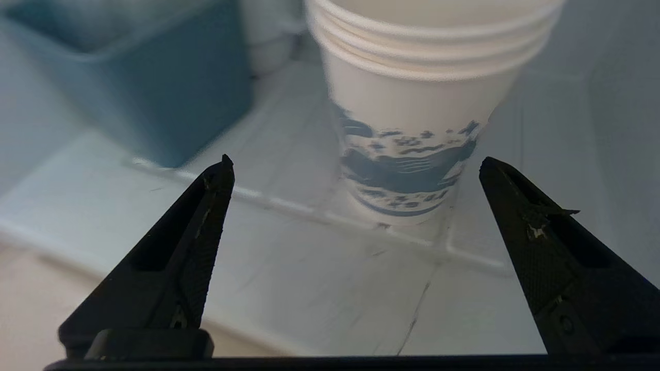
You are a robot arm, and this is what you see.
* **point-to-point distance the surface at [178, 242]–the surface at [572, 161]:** 18.6 cm
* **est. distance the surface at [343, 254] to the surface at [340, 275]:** 1.0 cm
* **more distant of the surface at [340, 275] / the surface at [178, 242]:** The surface at [340, 275]
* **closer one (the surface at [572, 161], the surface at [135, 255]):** The surface at [135, 255]
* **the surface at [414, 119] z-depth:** 10.1 cm
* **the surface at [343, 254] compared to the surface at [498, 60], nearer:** The surface at [498, 60]
